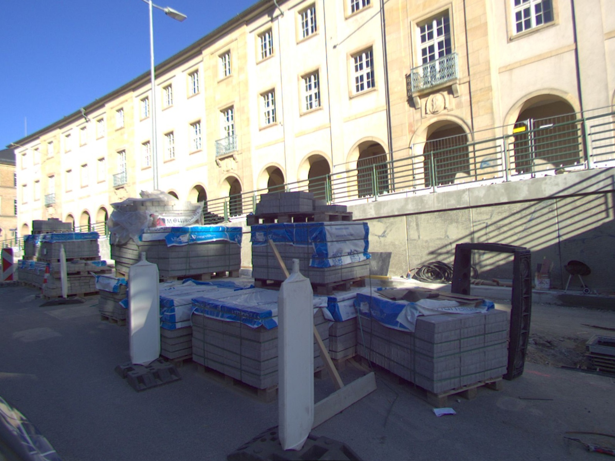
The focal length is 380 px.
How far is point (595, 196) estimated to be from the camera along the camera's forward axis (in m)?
8.40

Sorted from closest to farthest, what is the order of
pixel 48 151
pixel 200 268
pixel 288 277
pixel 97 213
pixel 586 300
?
pixel 200 268 → pixel 586 300 → pixel 288 277 → pixel 97 213 → pixel 48 151

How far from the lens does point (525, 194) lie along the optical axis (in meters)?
9.26

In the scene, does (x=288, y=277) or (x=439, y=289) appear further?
(x=288, y=277)

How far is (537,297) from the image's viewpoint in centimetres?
859

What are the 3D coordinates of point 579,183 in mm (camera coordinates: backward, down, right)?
(-8499, -1032, 6189)

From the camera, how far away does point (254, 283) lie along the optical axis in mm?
9566

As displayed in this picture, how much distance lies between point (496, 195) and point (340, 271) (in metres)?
7.23

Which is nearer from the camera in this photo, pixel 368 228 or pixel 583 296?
pixel 368 228

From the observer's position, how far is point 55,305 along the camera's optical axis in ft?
27.8

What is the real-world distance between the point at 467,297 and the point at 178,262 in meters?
7.08

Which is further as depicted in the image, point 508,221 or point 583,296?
point 508,221

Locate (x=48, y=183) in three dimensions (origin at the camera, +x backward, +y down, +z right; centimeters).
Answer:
(-4269, -497, -2815)

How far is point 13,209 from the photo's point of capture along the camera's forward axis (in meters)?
57.5

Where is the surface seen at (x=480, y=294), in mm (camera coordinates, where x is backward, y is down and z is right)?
(-9428, 1543, 4311)

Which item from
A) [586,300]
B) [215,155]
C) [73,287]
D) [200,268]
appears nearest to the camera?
[200,268]

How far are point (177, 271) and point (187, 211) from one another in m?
1.75

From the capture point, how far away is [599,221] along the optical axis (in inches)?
328

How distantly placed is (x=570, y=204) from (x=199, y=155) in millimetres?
23457

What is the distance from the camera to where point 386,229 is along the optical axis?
39.2ft

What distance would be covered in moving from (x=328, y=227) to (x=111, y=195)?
35453 mm

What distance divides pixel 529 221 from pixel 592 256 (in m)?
1.49

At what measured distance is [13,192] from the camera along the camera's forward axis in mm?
57721
